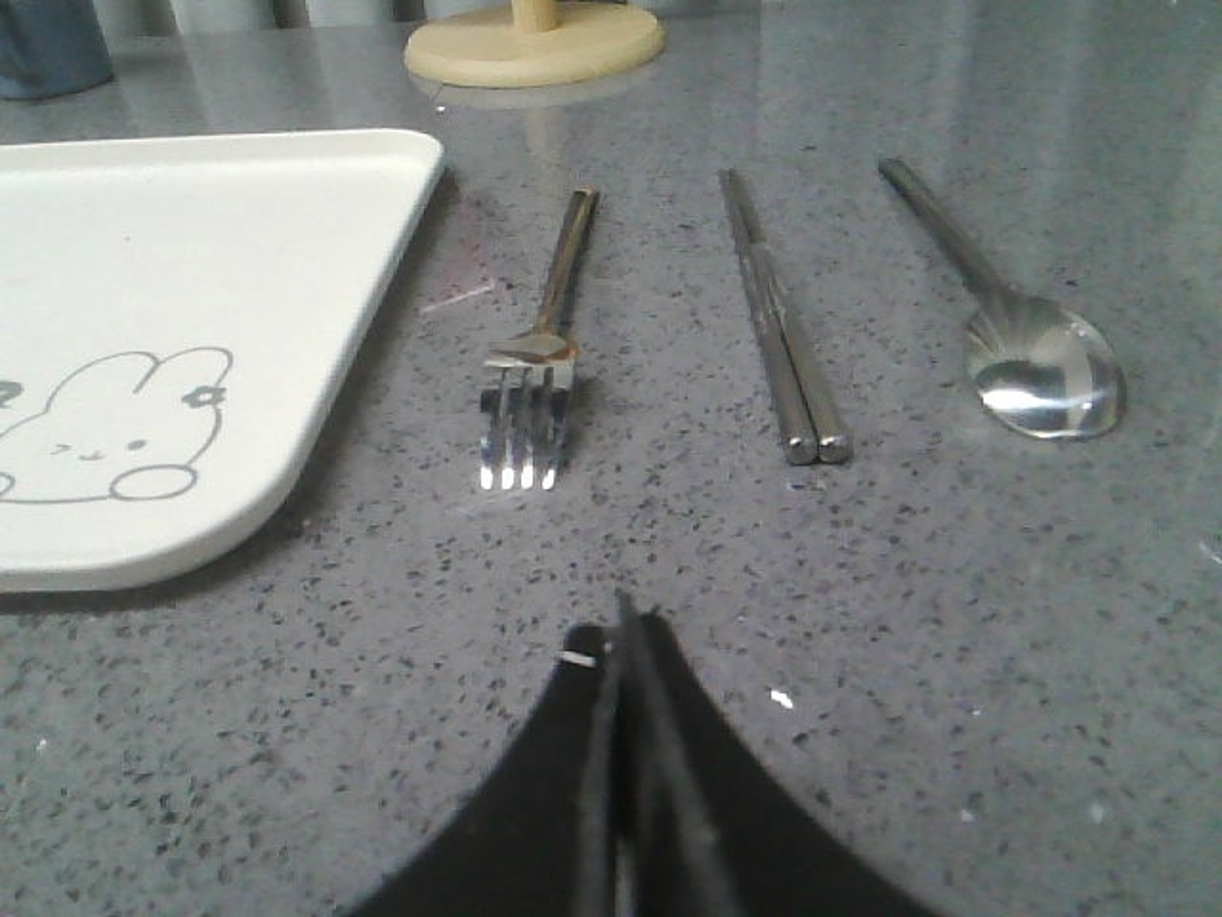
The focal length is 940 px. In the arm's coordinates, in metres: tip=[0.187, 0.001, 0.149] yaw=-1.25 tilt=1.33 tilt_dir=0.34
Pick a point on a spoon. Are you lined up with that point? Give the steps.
Spoon: pixel (1045, 373)
Going straight down, the gripper lands at: (657, 891)
Offset right in the image ≈ 0.104 m
Offset up in the image ≈ 0.129 m
Image right, in the arm's axes = (cos(yaw), sin(yaw)) = (cos(-1.25), sin(-1.25)) = (0.315, -0.949)
Image up, in the arm's axes = (-sin(yaw), cos(yaw)) = (0.949, 0.315)
Move = offset right * image right + offset up * image up = 0.104 * (0.315, -0.949) + 0.129 * (0.949, 0.315) = (0.155, -0.058) m
New position = tip + move = (0.187, 0.001) + (0.155, -0.058) = (0.342, -0.057) m
Length of the move = sqrt(0.155^2 + (-0.058)^2) = 0.165 m
Lined up (within 0.02 m)? 0.165 >= 0.02, so no
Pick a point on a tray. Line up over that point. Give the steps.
Tray: pixel (193, 281)
Going straight down, the gripper lands at: (657, 891)
Offset right in the image ≈ -0.147 m
Offset up in the image ≈ 0.214 m
Image right, in the arm's axes = (cos(yaw), sin(yaw)) = (cos(-1.25), sin(-1.25)) = (0.315, -0.949)
Image up, in the arm's axes = (-sin(yaw), cos(yaw)) = (0.949, 0.315)
Move = offset right * image right + offset up * image up = -0.147 * (0.315, -0.949) + 0.214 * (0.949, 0.315) = (0.157, 0.207) m
New position = tip + move = (0.187, 0.001) + (0.157, 0.207) = (0.344, 0.208) m
Length of the move = sqrt(0.157^2 + 0.207^2) = 0.260 m
Lined up already (within 0.02 m)? 0.260 >= 0.02, so no
